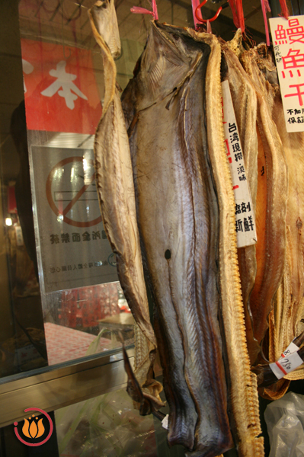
### How wide should I open the fingers to get around the red banner?
23.3 centimetres.

### How long is the no smoking sign at pixel (68, 218)?
42.5 centimetres.

### What's your best estimate of how long the hanging tag at pixel (237, 174) is?
36.2 centimetres.

